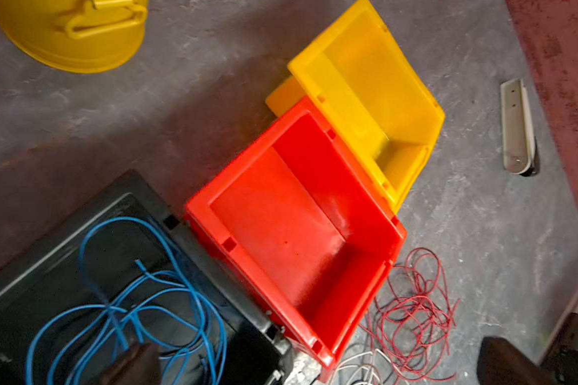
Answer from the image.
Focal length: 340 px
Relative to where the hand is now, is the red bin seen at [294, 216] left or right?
left
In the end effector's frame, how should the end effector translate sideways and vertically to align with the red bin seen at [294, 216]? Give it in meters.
left 0.023, down 0.096
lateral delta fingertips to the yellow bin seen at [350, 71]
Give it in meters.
right 0.035
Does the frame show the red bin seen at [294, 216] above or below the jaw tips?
above
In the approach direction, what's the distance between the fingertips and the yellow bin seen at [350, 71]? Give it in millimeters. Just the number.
313
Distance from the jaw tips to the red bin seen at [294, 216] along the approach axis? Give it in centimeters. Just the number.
20.1
